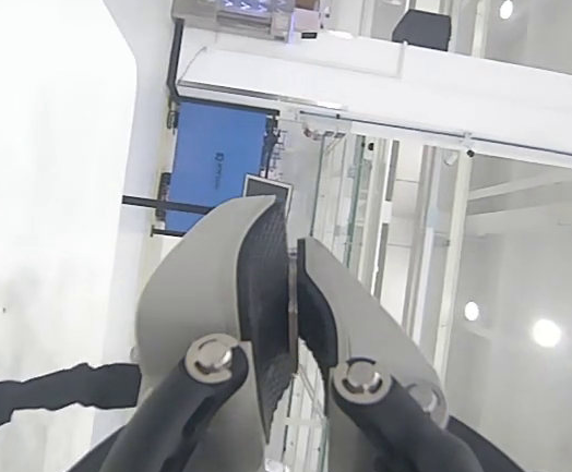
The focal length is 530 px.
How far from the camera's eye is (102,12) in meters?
0.563

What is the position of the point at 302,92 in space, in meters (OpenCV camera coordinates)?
(0.144, -1.202, 4.353)

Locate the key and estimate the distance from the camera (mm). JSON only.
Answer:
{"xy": [292, 309], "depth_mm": 121}

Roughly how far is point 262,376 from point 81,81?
1.648 ft

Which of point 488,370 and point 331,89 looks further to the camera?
point 488,370

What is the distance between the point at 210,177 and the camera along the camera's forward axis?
4439 millimetres

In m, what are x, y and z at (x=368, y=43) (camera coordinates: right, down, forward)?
(0.697, -1.630, 4.375)

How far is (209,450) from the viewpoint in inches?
3.48

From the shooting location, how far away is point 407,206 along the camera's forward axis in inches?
227.34

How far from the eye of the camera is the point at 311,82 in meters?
4.358

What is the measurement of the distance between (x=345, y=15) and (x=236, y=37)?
126.7cm

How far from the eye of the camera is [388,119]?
4.343 m

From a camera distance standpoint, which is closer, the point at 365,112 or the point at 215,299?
the point at 215,299

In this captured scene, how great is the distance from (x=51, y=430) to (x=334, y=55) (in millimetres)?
4232

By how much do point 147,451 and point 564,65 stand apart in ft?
18.300

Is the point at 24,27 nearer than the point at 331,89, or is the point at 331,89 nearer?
the point at 24,27

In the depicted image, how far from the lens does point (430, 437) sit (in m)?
0.079

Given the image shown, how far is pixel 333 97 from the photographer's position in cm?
435.3
